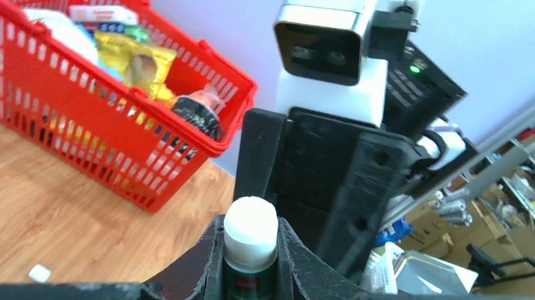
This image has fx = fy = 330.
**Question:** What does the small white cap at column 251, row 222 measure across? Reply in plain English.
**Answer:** About 1.6 cm.

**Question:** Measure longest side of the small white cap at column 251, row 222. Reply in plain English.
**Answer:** around 2.3 cm

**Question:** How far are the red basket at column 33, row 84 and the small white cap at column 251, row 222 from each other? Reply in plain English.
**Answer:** 55.2 cm

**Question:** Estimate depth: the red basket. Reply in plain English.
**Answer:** It's roughly 50.1 cm from the lens.

